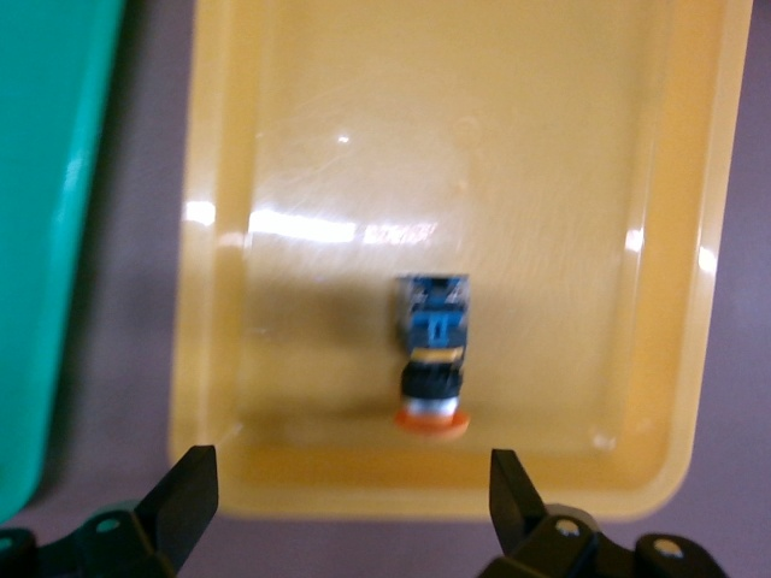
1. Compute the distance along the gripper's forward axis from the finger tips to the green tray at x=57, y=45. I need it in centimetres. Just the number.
7.6
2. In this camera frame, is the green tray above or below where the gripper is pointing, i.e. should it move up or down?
up
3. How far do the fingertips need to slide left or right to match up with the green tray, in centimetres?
14.5 to the left
